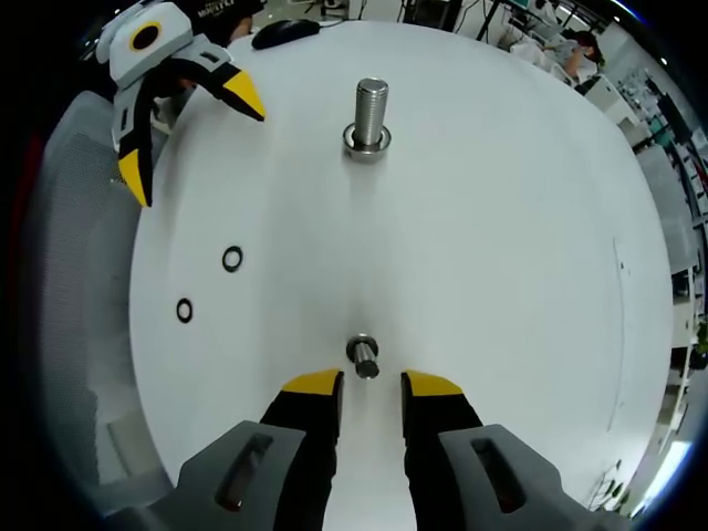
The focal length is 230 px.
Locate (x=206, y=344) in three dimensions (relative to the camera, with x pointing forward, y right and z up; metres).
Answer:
(0.136, -0.113, -0.054)

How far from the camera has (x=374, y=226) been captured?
0.519 ft

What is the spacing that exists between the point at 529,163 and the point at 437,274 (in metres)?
0.175

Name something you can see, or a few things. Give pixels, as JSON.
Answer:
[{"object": "ring", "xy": [365, 151]}, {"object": "small bolt", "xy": [364, 356]}]

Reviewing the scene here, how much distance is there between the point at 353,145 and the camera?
6.06 inches

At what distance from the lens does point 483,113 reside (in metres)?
0.193

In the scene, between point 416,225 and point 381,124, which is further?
point 416,225

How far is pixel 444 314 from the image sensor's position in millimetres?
149

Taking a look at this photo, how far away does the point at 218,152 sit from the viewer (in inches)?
6.54

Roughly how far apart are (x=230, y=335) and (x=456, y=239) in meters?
0.174

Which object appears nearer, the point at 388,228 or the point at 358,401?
the point at 358,401

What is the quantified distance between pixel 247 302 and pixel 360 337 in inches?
3.11

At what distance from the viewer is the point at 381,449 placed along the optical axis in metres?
0.129

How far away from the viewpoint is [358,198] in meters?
0.162

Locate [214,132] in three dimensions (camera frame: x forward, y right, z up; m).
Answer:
(0.171, -0.150, 0.140)

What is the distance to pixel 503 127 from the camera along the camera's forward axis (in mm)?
191

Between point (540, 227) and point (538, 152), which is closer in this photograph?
point (540, 227)

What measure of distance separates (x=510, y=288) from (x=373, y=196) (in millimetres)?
126
